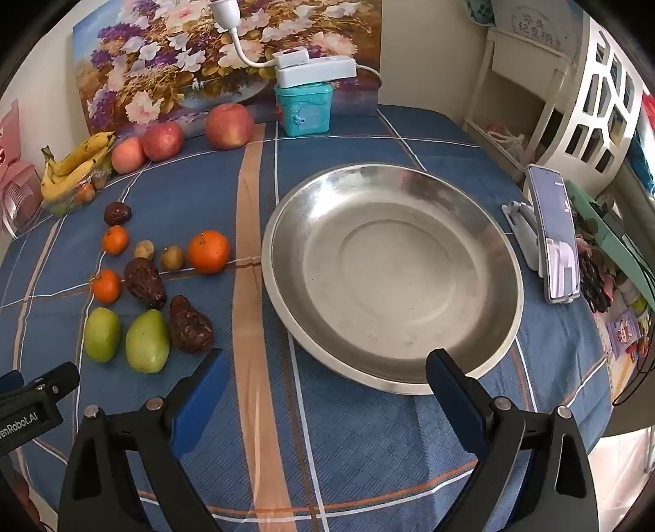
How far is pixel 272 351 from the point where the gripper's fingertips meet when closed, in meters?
0.065

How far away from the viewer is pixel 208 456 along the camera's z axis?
0.431 ft

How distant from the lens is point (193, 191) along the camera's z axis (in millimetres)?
264

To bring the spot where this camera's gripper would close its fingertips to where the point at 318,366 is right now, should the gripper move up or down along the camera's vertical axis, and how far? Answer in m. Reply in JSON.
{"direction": "down", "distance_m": 0.025}

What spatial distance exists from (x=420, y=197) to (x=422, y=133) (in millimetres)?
212

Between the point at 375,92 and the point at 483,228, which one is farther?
the point at 375,92

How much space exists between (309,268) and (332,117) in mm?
327

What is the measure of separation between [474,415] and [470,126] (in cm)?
62.4

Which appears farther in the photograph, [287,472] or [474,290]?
[474,290]

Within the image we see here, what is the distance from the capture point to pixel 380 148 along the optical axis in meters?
0.320

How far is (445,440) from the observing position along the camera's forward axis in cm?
14.0

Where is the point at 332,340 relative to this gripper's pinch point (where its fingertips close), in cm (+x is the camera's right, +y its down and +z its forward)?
(0.3, 0.6, 4.6)

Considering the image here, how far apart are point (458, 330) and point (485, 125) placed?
0.525m

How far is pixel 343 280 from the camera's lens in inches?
8.26

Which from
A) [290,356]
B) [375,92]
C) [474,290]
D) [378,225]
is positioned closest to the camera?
[290,356]

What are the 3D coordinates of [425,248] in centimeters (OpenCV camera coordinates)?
(9.6, -3.2, 23.0)

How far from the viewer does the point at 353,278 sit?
8.32 inches

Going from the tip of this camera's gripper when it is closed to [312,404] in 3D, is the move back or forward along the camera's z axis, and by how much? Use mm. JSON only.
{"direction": "forward", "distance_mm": 29}

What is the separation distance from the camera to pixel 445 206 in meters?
0.244

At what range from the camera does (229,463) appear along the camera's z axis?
131 millimetres

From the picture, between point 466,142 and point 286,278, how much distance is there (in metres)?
0.434

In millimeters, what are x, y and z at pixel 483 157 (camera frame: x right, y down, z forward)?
(279, -219, 343)

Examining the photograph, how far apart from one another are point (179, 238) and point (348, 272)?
178mm

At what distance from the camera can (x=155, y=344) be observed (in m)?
0.150

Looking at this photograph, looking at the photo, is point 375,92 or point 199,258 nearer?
point 199,258

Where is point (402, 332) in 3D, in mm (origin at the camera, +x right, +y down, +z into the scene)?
(59, 40, 187)

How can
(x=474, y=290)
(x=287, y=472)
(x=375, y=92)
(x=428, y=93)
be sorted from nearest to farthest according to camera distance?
(x=287, y=472), (x=474, y=290), (x=375, y=92), (x=428, y=93)
